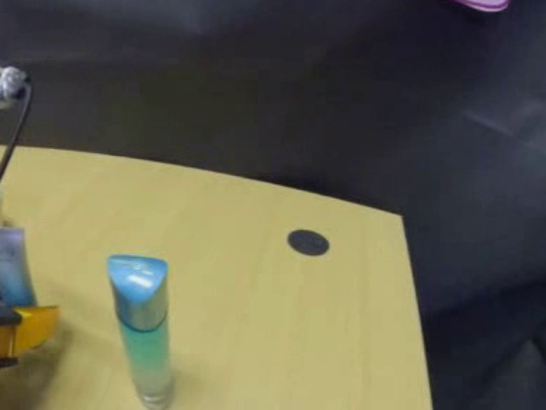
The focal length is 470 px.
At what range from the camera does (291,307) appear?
476mm

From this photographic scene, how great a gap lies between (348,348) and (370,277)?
0.14 metres

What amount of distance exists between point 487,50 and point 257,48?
0.32 metres

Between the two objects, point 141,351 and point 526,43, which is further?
point 526,43

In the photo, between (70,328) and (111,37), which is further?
(111,37)

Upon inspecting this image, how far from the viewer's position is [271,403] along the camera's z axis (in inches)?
13.93

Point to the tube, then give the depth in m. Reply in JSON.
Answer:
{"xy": [6, 266], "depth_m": 0.318}

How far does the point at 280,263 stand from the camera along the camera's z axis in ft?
1.80

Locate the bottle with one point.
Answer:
[143,332]

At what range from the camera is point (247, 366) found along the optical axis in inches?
15.36

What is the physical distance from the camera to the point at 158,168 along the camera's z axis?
2.437 feet

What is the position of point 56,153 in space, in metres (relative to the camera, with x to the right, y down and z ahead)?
(-0.375, -0.126, 0.759)

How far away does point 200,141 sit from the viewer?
2.435ft

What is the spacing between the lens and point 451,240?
2.479 feet

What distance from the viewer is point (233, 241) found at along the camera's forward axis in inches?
22.62

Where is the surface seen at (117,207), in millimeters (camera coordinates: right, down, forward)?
(-210, -6, 613)

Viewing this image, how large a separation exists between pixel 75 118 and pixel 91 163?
0.11 meters

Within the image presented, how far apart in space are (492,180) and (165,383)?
601 mm

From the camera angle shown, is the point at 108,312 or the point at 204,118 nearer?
the point at 108,312
